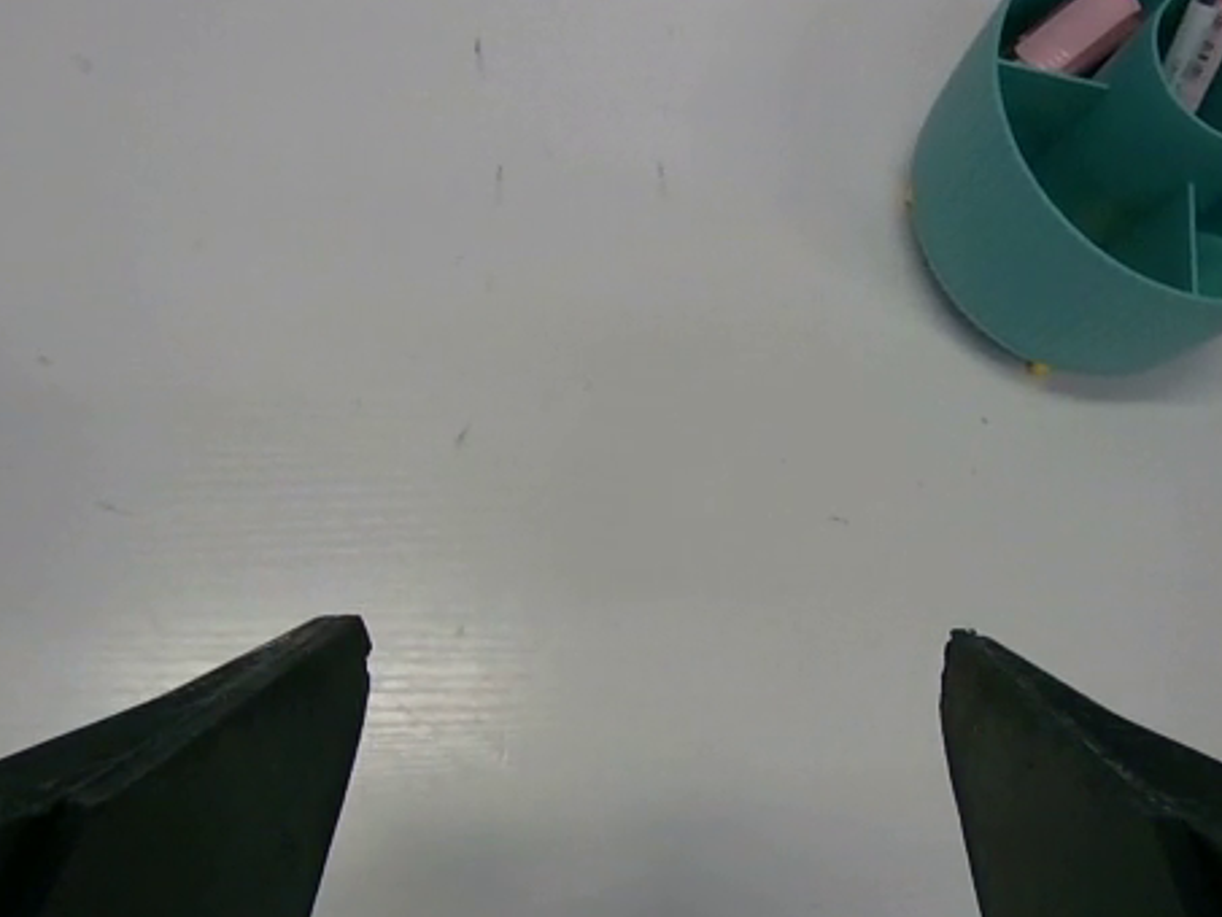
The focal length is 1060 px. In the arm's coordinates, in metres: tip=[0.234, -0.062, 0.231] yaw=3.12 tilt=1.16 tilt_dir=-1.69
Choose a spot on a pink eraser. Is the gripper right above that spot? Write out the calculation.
Pink eraser: at (1096, 22)
Where the gripper would land: (528, 746)
Error right in the image ≈ 0.189 m
Error up in the image ≈ 0.263 m
Image right, in the arm's axes = (cos(yaw), sin(yaw)) = (cos(3.12), sin(3.12)) = (-1.000, 0.022)
Image up, in the arm's axes = (-sin(yaw), cos(yaw)) = (-0.022, -1.000)
Move = error right * image right + error up * image up = 0.189 * (-1.000, 0.022) + 0.263 * (-0.022, -1.000) = (-0.195, -0.259) m
Goal = tip + move = (0.234, -0.062) + (-0.195, -0.259) = (0.039, -0.321) m
Distance to move = sqrt((-0.195)^2 + (-0.259)^2) = 0.324 m
Lined up (within 0.02 m)? 0.324 >= 0.02, so no
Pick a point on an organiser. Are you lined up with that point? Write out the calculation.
Organiser: at (1155, 222)
Where the gripper would land: (528, 746)
Error right in the image ≈ 0.202 m
Error up in the image ≈ 0.179 m
Image right, in the arm's axes = (cos(yaw), sin(yaw)) = (cos(3.12), sin(3.12)) = (-1.000, 0.022)
Image up, in the arm's axes = (-sin(yaw), cos(yaw)) = (-0.022, -1.000)
Move = error right * image right + error up * image up = 0.202 * (-1.000, 0.022) + 0.179 * (-0.022, -1.000) = (-0.206, -0.175) m
Goal = tip + move = (0.234, -0.062) + (-0.206, -0.175) = (0.028, -0.237) m
Distance to move = sqrt((-0.206)^2 + (-0.175)^2) = 0.270 m
Lined up (within 0.02 m)? 0.270 >= 0.02, so no
